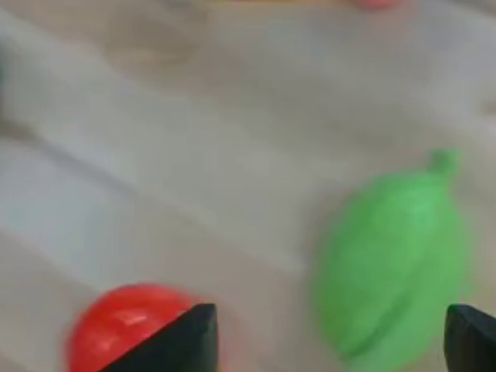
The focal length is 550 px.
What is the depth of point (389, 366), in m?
0.171
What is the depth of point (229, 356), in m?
0.220
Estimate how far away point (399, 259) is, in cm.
16.6
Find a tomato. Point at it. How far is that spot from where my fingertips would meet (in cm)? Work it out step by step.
Where the fingertips would meet: pixel (348, 328), depth ~ 10.9 cm
Tomato: pixel (139, 306), depth ~ 19.3 cm
Forward = object depth - fingertip depth = 19.3 - 10.9 = 8.4 cm
Right of the fingertips ~ -6.6 cm
Down from the fingertips ~ 0.7 cm
Distance = sqrt(forward**2 + right**2 + down**2) = sqrt(8.4**2 + (-6.6)**2 + 0.7**2) = 10.7 cm
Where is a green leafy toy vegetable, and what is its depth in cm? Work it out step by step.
Position in the image: (391, 264)
Edge pixels: (374, 181), (410, 362)
Span in the image = sqrt((410 - 374)**2 + (362 - 181)**2) = 185 px
Physical span ~ 6.0 cm
Depth = focal length * physical span / span in the image = 550 * 6.0 / 185 = 17.8 cm
